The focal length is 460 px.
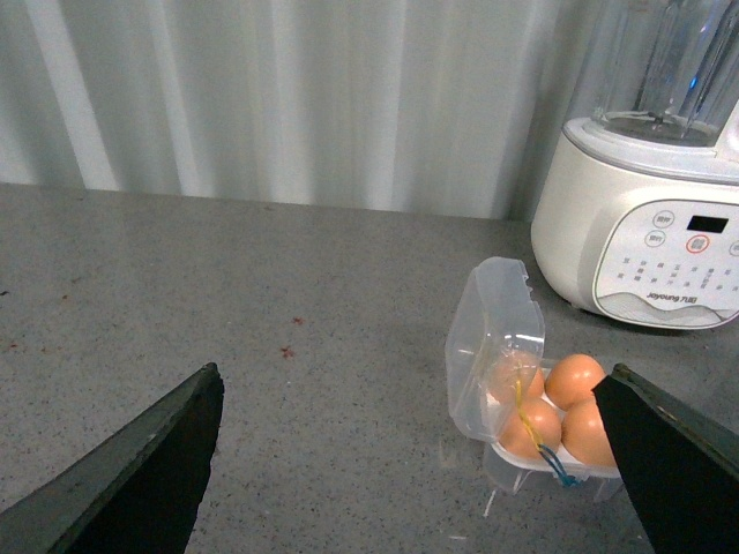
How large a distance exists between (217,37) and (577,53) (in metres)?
0.47

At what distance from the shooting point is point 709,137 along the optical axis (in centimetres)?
42.5

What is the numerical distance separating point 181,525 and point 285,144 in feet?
2.11

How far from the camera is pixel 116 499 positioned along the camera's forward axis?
2.50 inches

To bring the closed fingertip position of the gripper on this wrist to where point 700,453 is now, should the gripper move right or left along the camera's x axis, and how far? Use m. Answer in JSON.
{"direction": "right", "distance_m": 0.044}

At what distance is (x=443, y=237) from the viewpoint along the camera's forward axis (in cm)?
64.5

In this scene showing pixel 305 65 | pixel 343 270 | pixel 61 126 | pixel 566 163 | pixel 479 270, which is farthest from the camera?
pixel 61 126

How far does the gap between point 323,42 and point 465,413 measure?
0.52m

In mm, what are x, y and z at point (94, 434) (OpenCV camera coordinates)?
(-202, 111, 336)

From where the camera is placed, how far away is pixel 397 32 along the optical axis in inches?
22.97

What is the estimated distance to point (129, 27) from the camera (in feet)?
1.98

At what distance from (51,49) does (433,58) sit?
51.7 centimetres

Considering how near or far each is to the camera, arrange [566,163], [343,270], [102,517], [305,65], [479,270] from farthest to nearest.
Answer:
[305,65] → [343,270] → [566,163] → [479,270] → [102,517]

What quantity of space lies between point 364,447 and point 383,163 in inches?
17.62

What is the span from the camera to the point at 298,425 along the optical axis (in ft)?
1.16

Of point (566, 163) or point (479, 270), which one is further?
point (566, 163)

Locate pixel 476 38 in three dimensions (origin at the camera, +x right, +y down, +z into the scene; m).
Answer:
(0.137, -0.311, 0.580)

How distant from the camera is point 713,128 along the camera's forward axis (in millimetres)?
426

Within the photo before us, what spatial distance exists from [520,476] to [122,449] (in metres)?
0.29

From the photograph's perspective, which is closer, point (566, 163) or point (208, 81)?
point (566, 163)

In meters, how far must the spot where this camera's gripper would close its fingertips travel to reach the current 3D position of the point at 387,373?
0.31

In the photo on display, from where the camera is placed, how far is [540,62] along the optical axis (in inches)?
23.18

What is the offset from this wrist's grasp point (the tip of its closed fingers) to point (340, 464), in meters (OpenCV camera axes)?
(-0.029, 0.107, 0.225)

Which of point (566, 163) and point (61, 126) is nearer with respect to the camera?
point (566, 163)

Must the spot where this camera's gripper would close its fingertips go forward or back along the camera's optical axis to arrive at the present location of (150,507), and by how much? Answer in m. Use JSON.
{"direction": "back", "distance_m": 0.029}

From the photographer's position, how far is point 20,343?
41.5 cm

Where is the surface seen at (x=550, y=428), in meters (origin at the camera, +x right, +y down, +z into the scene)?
(0.117, 0.093, 0.295)
